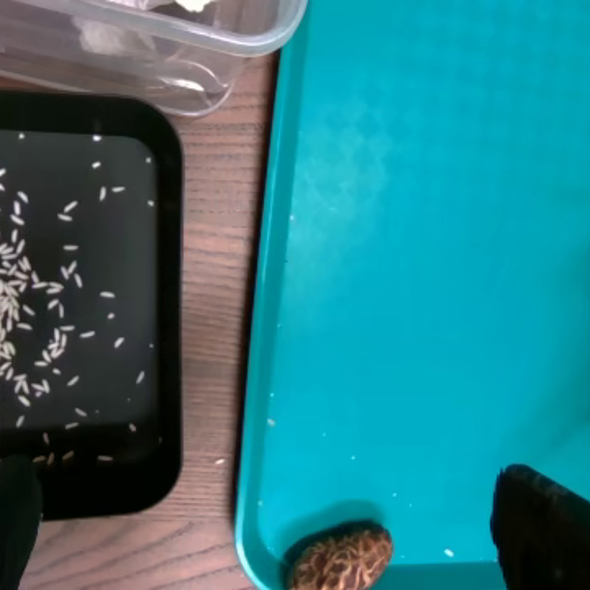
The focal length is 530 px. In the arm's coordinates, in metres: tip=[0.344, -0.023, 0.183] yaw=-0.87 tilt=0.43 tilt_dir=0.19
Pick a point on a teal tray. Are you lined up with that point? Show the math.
Teal tray: at (499, 123)
Where the gripper would land: (187, 330)
Offset right in the image: about 0.177 m
Offset up in the image: about 0.117 m
Image right, in the arm's axes = (cos(yaw), sin(yaw)) = (cos(-0.87), sin(-0.87)) = (0.645, -0.764)
Image up, in the arm's axes = (-sin(yaw), cos(yaw)) = (0.764, 0.645)
Move = offset right * image right + offset up * image up = 0.177 * (0.645, -0.764) + 0.117 * (0.764, 0.645) = (0.204, -0.060) m
New position = tip + move = (0.344, -0.023) + (0.204, -0.060) = (0.548, -0.083) m
Length of the move = sqrt(0.204^2 + (-0.060)^2) = 0.213 m
Lined up (within 0.02 m)? 0.213 >= 0.02, so no
